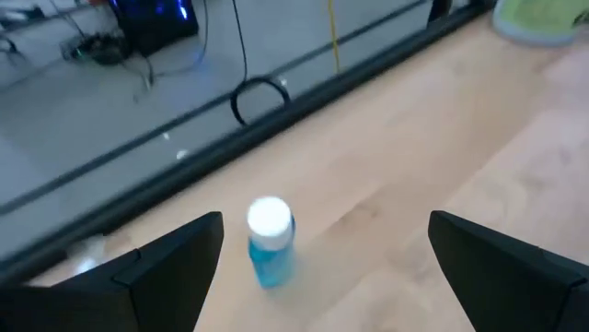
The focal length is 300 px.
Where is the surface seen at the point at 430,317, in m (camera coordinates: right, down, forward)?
(0.093, 0.104, 0.206)

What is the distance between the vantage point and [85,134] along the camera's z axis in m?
1.590

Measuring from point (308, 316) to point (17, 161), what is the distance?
1911 millimetres

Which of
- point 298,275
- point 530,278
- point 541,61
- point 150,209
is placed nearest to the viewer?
point 530,278

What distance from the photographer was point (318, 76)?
181.5 cm

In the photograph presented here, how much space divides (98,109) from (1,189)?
1.980 feet

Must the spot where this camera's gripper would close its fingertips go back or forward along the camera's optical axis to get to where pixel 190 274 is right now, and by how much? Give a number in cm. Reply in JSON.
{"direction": "back", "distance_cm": 2.8}

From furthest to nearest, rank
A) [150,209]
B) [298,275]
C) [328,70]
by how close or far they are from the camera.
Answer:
[328,70] > [150,209] > [298,275]

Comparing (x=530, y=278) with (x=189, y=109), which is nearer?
(x=530, y=278)

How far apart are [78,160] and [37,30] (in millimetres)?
1440

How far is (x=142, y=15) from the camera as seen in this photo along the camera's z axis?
1967 millimetres

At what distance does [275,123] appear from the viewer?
1.012 feet

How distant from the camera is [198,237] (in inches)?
3.37

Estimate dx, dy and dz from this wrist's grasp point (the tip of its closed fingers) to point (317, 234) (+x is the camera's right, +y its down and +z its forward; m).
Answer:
(0.006, 0.036, 0.140)

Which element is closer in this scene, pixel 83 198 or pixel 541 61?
pixel 541 61

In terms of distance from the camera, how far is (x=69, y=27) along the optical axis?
225.2 centimetres

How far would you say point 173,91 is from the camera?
5.860 feet

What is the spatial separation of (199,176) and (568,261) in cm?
26.8

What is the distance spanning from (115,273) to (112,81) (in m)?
2.228

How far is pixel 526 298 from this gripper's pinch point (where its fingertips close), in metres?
0.061

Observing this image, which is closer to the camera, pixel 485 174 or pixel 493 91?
pixel 485 174

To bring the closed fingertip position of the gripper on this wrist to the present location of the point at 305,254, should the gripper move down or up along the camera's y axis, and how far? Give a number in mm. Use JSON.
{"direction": "down", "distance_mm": 49}

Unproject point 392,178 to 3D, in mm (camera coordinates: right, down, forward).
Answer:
(89, 9, 279)

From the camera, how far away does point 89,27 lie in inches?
88.43

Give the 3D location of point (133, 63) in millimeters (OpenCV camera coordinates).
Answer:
(-1110, -718, 2007)

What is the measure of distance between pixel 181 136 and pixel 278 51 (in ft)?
3.013

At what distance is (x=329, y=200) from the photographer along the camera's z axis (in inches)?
10.57
